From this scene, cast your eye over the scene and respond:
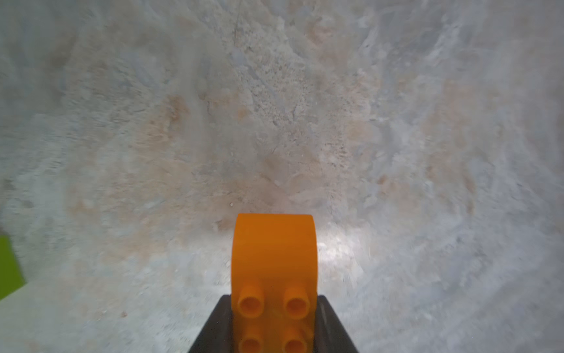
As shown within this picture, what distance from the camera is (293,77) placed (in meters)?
0.104

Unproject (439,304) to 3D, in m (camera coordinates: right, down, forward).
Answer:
(0.095, 0.072, 0.133)

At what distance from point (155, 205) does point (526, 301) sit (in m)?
0.222

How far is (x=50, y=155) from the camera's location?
106 mm

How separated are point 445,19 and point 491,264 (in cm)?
12.6

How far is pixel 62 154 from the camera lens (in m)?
0.106

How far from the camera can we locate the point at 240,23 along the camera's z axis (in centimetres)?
9.8

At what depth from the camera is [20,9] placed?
3.63 inches

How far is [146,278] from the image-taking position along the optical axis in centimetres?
12.2

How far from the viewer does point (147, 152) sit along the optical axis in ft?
0.353

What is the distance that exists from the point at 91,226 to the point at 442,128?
0.620 feet

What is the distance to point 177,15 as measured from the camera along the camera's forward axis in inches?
3.78

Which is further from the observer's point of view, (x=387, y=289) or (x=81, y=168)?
(x=387, y=289)

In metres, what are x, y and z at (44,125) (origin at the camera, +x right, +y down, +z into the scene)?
(-0.115, -0.024, 0.103)

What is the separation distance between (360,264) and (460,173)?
0.226 ft

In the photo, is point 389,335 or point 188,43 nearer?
point 188,43

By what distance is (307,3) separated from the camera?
0.319ft

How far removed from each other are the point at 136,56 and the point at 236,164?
0.209ft

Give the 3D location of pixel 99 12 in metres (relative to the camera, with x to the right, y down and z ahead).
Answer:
(-0.080, -0.067, 0.094)
